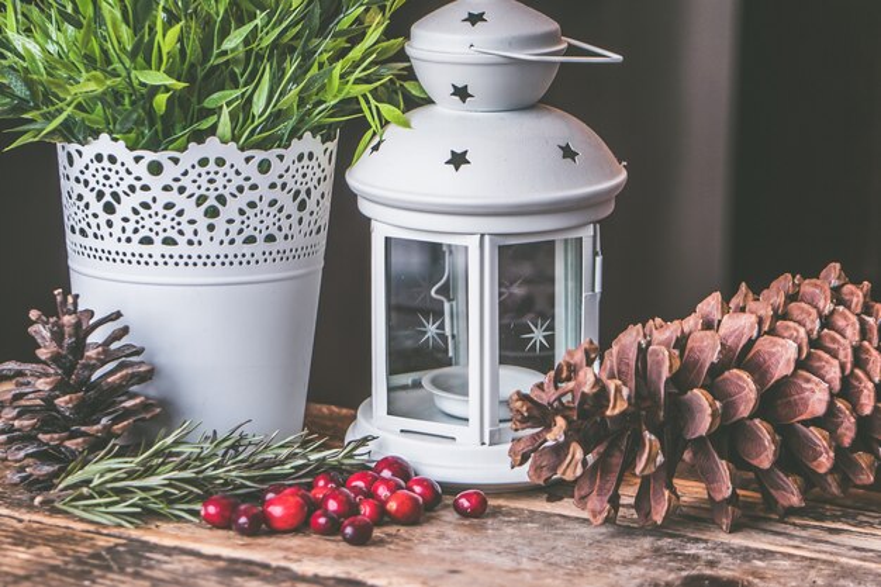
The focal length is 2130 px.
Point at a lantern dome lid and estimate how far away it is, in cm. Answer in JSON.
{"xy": [487, 172], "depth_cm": 88.3}
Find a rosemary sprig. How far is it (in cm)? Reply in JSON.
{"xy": [190, 473], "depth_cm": 87.2}
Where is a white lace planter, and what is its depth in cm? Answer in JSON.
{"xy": [206, 268], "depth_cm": 91.5}
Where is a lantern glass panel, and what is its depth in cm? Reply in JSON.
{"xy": [427, 330], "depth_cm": 92.2}
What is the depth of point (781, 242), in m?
1.147
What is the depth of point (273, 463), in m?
0.902
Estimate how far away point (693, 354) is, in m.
0.862
